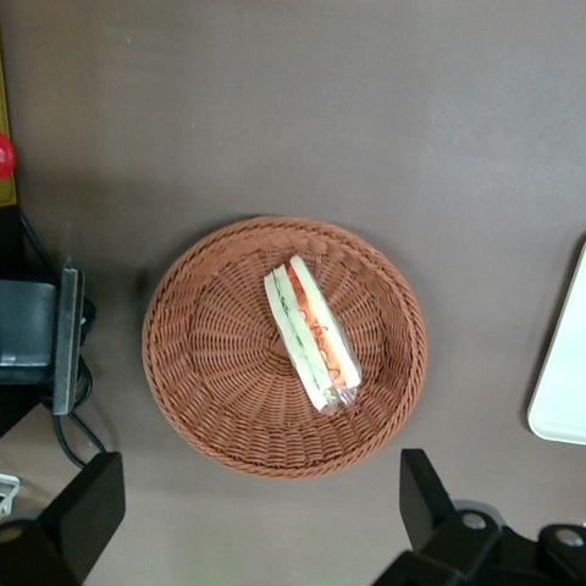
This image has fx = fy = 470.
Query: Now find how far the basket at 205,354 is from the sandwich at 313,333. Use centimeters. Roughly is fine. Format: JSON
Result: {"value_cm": 16}
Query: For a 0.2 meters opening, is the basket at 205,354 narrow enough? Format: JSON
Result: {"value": false}
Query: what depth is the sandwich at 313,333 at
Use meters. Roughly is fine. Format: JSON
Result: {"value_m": 0.44}
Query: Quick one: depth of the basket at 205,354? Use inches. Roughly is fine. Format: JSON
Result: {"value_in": 21}
